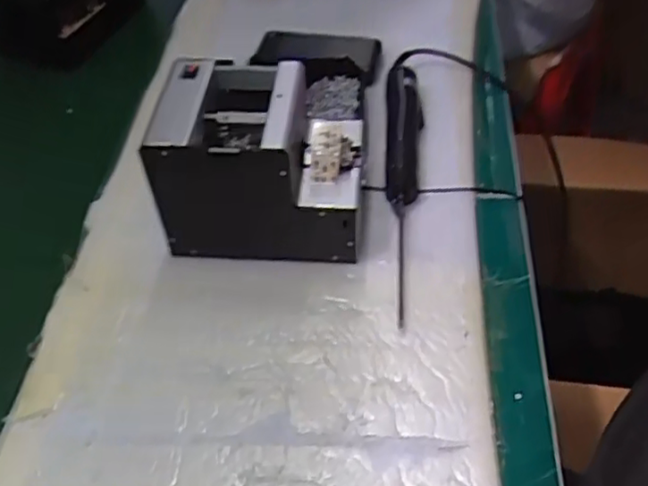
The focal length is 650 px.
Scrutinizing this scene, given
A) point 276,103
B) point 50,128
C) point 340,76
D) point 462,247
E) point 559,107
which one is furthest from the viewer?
point 559,107

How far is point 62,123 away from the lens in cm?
112.2

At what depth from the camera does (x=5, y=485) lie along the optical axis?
0.496m

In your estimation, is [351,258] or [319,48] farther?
[319,48]

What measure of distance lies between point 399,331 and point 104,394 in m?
0.252

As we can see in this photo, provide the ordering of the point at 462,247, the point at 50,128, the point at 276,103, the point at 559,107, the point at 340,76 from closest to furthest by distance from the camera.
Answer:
the point at 276,103
the point at 462,247
the point at 340,76
the point at 50,128
the point at 559,107

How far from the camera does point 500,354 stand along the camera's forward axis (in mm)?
553

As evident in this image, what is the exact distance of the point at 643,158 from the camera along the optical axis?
1.458m

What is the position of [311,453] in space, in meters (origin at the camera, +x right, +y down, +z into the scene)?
(-0.010, 0.161, 0.499)

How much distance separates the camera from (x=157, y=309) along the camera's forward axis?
0.591 m

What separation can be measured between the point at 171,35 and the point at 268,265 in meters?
0.441

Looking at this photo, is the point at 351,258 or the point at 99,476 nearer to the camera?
the point at 99,476

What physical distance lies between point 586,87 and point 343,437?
45.00 inches

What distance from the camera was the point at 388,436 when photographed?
0.506 m

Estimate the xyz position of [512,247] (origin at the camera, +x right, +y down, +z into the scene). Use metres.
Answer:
(0.181, 0.004, 0.627)

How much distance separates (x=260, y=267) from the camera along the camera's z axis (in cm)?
62.2

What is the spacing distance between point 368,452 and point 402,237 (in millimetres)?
209

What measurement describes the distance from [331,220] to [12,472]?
0.322m

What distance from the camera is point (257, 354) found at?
1.785 ft

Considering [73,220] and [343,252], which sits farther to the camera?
[73,220]

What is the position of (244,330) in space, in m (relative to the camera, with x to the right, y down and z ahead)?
(-0.069, 0.077, 0.571)

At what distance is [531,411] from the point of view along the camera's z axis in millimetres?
518

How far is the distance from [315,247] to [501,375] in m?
0.198
